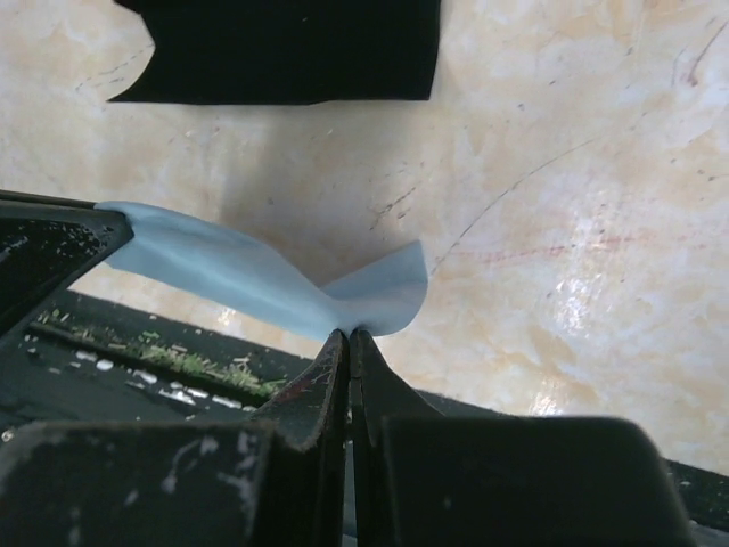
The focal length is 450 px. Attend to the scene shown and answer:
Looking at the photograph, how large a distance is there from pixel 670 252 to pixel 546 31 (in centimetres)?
12.0

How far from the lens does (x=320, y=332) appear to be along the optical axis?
6.02 inches

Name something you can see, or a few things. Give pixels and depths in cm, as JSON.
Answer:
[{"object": "cloth", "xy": [240, 274], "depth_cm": 16.2}]

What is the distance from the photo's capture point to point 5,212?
144mm

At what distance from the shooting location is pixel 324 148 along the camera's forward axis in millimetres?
239

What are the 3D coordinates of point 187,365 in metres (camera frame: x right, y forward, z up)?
(-0.120, 0.301, -0.060)

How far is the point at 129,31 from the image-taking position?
0.825 feet

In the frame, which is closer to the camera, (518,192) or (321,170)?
(518,192)

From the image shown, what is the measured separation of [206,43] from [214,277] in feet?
0.470

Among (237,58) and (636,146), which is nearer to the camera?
(636,146)

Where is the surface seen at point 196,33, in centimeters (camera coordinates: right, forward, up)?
(-8.9, 23.4, 12.9)

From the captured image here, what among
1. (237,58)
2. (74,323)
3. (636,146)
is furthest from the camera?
(74,323)

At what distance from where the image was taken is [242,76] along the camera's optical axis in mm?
219

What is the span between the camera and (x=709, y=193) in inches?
7.97

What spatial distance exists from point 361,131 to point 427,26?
0.058 meters

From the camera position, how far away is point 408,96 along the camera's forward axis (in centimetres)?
19.5

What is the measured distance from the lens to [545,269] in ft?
0.737

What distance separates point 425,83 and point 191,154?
0.140 m
